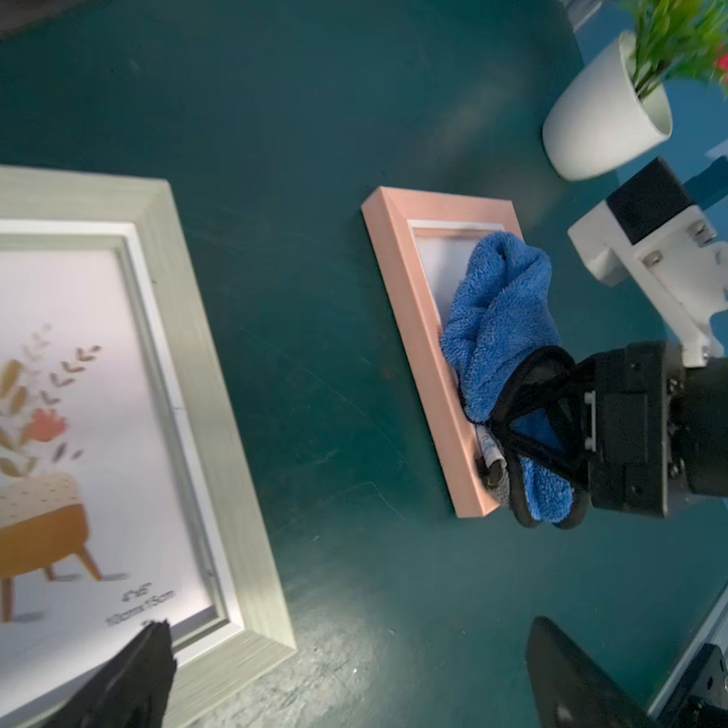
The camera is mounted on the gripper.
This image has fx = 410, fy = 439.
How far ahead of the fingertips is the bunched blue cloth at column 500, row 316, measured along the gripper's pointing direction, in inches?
Estimated 6.1 inches.
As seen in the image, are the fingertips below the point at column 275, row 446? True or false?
True.
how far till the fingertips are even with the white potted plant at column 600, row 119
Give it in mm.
About 343 millimetres, forward only.
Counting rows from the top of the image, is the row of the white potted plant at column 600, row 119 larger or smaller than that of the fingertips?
The row number is smaller for the white potted plant at column 600, row 119.
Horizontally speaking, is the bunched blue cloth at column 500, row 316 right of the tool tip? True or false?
true
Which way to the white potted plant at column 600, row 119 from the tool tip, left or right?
Right, I think.
